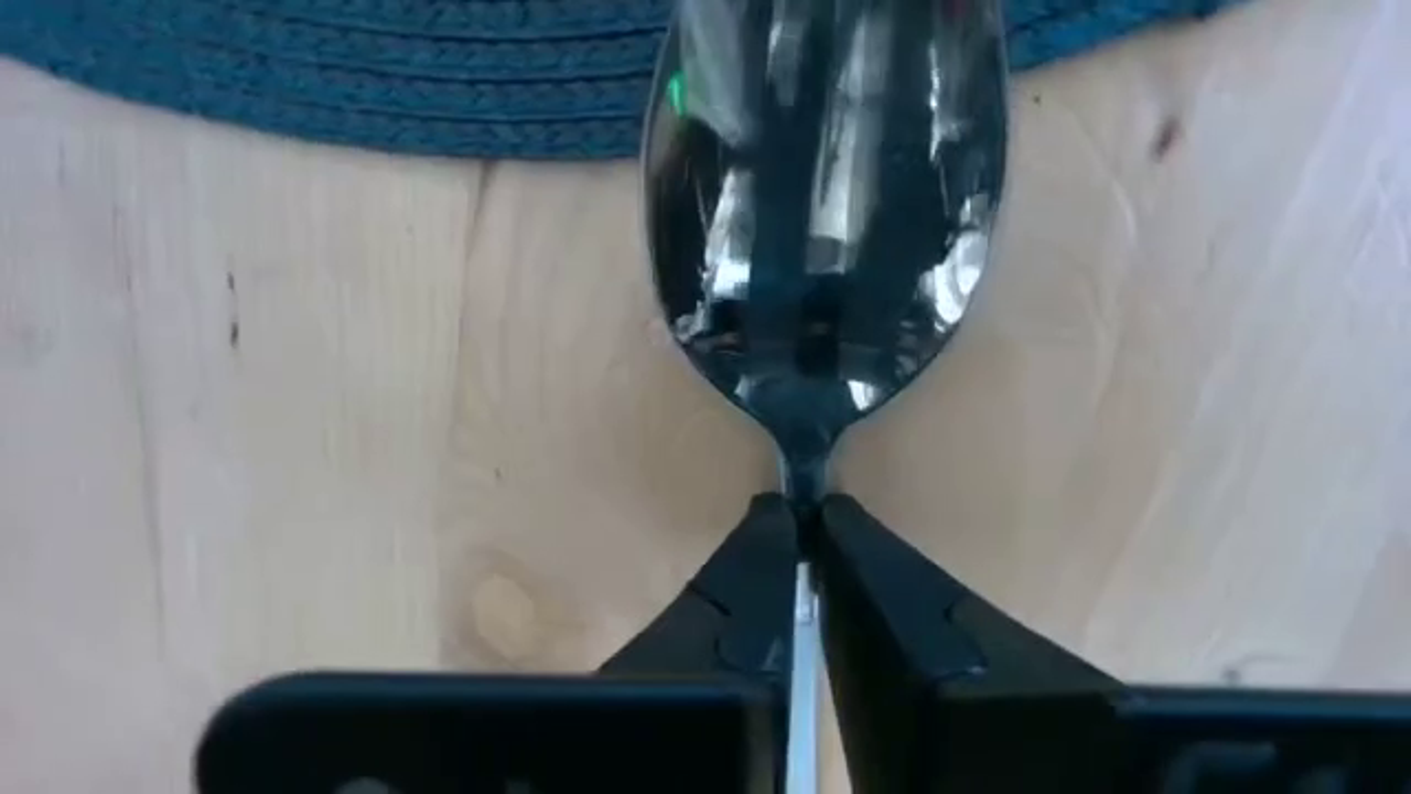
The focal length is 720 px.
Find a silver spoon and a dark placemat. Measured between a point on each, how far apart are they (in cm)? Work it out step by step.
Silver spoon: pixel (825, 146), depth ≈ 8.3 cm
Dark placemat: pixel (472, 78), depth ≈ 8.8 cm
Gap in the image plane ≈ 4.4 cm
Depth gap = 8.8 − 8.3 = 0.5 cm
Distance = √(gap in the image plane² + depth gap²) = √(4.4² + 0.5²) = 4.4 cm
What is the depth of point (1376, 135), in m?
0.08
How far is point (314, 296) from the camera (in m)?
0.09
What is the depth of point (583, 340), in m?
0.09
